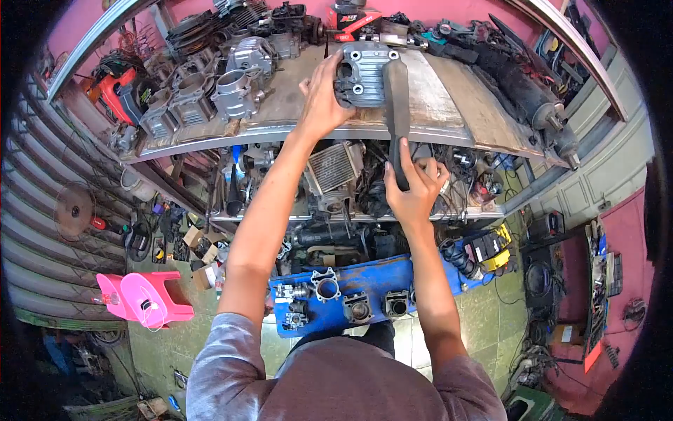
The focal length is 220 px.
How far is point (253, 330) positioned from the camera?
0.241m

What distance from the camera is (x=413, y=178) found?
0.309m

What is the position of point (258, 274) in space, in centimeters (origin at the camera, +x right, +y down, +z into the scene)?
(-11.0, 9.6, 30.7)

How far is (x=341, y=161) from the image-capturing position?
0.721 metres

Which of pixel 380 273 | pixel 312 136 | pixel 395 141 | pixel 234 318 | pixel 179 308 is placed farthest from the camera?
pixel 179 308

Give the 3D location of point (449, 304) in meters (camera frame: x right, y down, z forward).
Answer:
(0.221, 0.173, 0.330)

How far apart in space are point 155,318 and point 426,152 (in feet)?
6.475

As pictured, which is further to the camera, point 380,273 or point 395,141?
point 380,273

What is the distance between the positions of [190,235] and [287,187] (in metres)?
1.320

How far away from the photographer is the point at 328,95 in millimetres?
317

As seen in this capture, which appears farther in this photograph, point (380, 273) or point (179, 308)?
point (179, 308)

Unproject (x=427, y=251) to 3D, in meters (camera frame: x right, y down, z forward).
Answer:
(0.168, 0.069, 0.345)

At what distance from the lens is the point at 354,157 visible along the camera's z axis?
2.380ft

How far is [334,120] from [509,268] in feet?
3.582

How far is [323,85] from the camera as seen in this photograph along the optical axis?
1.011 feet

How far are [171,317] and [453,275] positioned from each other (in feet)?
5.429

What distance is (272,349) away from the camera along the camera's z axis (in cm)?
113.8

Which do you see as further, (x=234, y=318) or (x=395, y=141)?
(x=395, y=141)

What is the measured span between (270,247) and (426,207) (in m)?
0.257

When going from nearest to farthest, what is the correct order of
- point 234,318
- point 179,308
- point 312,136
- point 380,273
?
point 234,318 < point 312,136 < point 380,273 < point 179,308

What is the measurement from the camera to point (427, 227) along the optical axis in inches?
13.48

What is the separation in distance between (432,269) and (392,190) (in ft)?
0.513

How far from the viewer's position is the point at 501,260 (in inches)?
29.19
